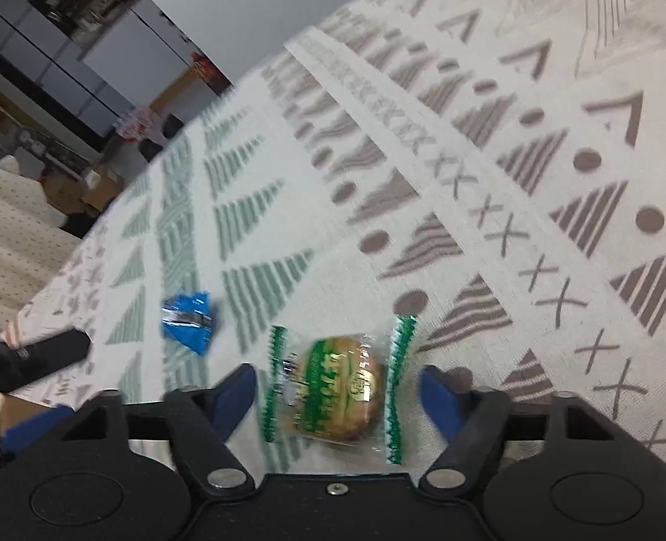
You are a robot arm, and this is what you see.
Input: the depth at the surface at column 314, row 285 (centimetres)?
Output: 21.4 cm
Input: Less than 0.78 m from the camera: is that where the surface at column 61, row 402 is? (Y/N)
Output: Y
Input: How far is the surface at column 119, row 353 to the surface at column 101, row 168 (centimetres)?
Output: 203.3 cm
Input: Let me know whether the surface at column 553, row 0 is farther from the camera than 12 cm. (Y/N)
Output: Y
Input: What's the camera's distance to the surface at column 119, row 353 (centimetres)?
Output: 30.6 cm
